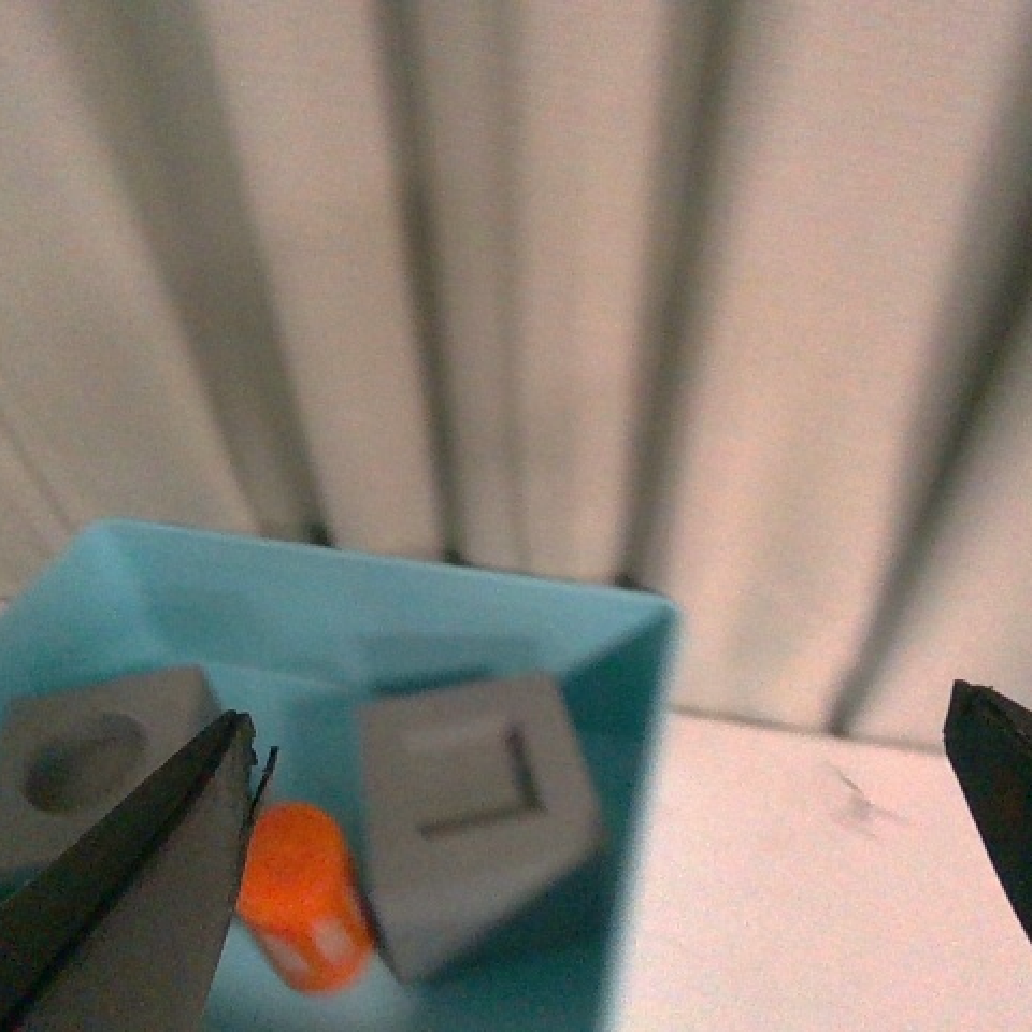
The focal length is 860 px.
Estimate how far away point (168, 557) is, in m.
0.446
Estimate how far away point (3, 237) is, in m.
0.343
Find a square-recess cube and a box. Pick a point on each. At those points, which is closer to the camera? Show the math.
Square-recess cube: at (480, 800), depth ~ 33.3 cm
Box: at (304, 633), depth ~ 45.6 cm
Compare the depths: 33.3 < 45.6
Closer to the camera: square-recess cube
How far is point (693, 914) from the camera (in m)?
0.374
